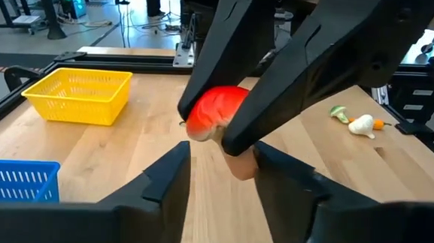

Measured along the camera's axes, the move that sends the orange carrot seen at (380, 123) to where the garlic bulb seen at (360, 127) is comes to 2.0 inches left, 0.2 inches down and 0.8 inches back.
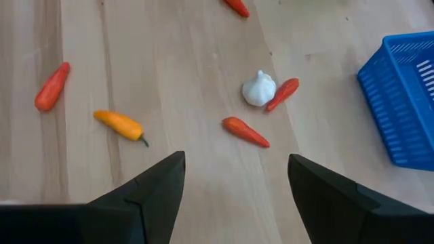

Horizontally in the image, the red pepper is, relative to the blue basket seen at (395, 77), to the left.
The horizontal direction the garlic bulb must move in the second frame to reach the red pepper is left.
